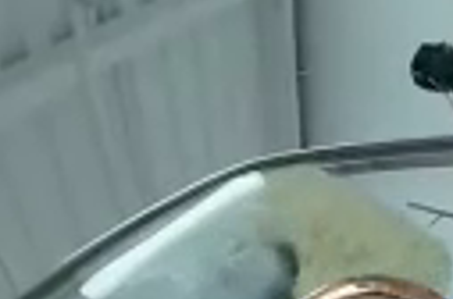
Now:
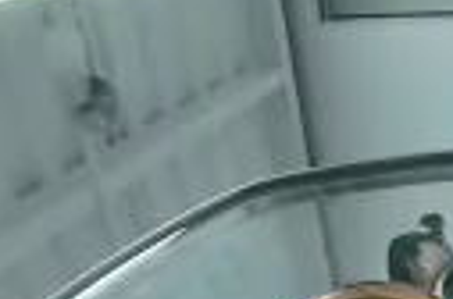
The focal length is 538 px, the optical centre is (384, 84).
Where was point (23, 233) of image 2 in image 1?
[5, 101]
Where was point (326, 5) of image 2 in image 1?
out of view
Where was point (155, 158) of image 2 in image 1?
[143, 40]
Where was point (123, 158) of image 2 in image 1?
[111, 36]
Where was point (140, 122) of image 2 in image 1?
[133, 2]
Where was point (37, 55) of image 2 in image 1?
out of view
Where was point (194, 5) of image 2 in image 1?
out of view
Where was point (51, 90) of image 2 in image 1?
out of view
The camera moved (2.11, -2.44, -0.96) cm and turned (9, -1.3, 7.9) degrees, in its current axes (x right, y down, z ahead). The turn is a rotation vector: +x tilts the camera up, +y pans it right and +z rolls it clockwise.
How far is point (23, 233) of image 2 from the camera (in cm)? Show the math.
Same point in image 1: (5, 101)
Lens distortion: too large to triangulate
Depth ≈ 165.4 cm
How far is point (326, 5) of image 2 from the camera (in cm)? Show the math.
Same point in image 1: out of view, so can't triangulate
Depth ≈ 329.4 cm
